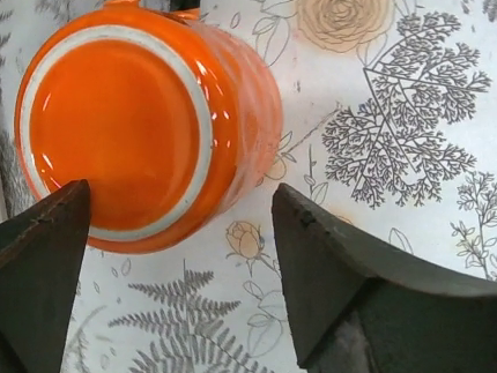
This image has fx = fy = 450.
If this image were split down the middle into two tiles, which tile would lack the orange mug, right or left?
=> right
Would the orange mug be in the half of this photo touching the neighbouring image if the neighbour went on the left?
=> yes
